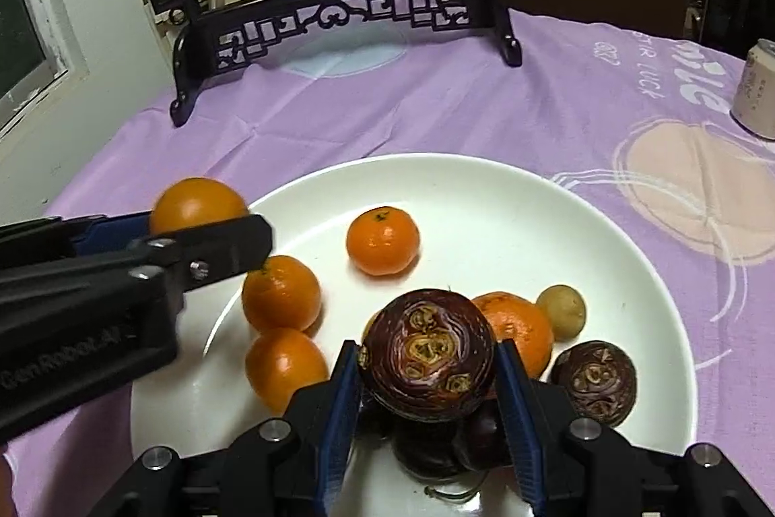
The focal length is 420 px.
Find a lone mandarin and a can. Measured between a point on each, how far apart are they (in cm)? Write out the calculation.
Lone mandarin: pixel (382, 240), depth: about 20.4 cm
Can: pixel (769, 89), depth: about 26.8 cm
Gap across the image: about 36.7 cm
Depth gap = 26.8 - 20.4 = 6.4 cm
Distance = sqrt(gap across the image^2 + depth gap^2) = sqrt(36.7^2 + 6.4^2) = 37.3 cm
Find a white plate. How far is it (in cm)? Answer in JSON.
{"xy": [573, 211], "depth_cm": 21.0}
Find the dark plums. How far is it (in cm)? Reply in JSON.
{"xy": [458, 444], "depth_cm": 12.8}
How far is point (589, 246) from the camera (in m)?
0.203
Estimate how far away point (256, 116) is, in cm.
36.0
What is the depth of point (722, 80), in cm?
37.7
